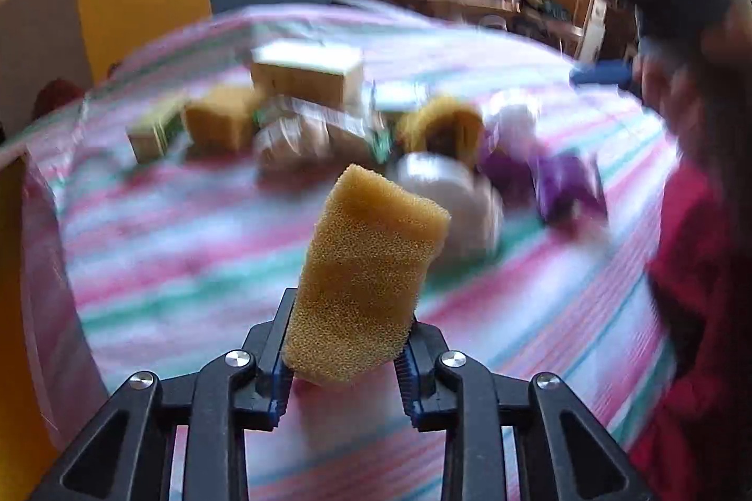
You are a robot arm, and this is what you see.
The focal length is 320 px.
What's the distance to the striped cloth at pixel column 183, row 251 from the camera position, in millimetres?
approx. 174 millimetres
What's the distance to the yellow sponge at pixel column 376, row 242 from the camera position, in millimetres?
approx. 85 millimetres
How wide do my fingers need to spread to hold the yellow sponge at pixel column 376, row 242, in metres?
approx. 0.03 metres
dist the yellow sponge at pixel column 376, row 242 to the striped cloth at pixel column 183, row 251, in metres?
approx. 0.14 metres
